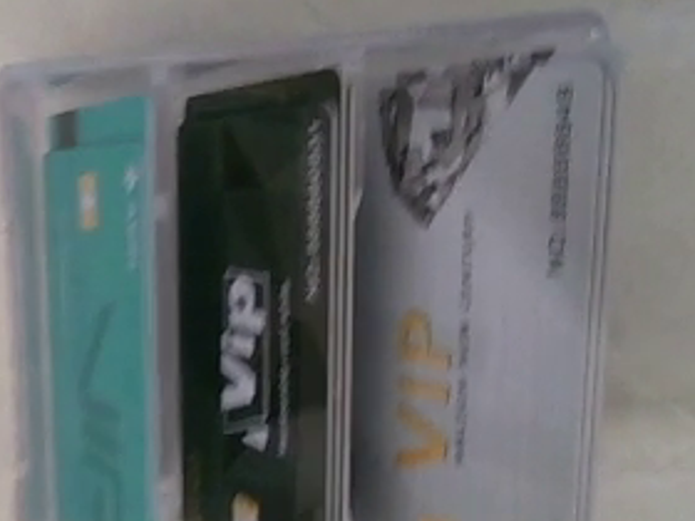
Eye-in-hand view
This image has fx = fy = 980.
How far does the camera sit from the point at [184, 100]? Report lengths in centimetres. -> 16.7 cm.
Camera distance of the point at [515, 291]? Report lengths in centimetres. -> 14.6 cm.
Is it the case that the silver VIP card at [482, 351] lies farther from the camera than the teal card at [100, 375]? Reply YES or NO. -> NO.
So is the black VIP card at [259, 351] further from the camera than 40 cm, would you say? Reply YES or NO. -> NO.
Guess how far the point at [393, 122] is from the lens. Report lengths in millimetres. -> 164 mm.
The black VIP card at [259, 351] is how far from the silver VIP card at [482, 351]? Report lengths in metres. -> 0.036 m.
